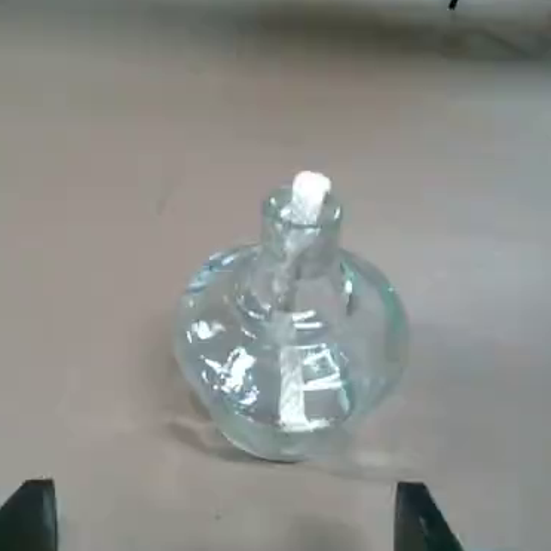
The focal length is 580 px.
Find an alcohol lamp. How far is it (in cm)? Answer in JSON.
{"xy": [293, 339], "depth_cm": 18.6}
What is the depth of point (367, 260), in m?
0.284
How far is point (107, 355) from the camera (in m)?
0.237
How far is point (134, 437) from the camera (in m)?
0.212
